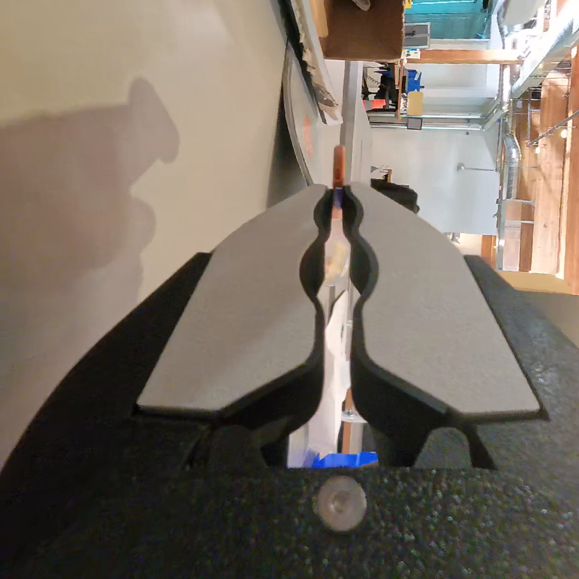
closer to viewer the point at (x=434, y=395) vs the point at (x=3, y=81)	the point at (x=434, y=395)
further back: the point at (x=156, y=577) or the point at (x=392, y=407)	the point at (x=392, y=407)
the point at (x=464, y=490) camera range	2 in
the point at (x=107, y=431) z distance from camera	3 in
estimated depth of the point at (x=404, y=222)	4 in
true distance the point at (x=404, y=222) to the point at (x=107, y=431)	3 in
